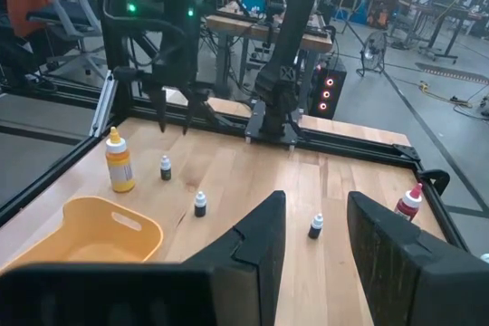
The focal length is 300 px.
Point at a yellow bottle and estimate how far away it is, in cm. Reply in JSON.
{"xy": [117, 150], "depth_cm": 46.1}
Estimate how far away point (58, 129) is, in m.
1.837
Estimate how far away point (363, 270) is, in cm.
8.8
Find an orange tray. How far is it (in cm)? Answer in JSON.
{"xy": [104, 234], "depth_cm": 40.5}
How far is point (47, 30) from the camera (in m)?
2.403
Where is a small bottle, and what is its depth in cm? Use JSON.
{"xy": [408, 203], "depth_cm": 48.8}
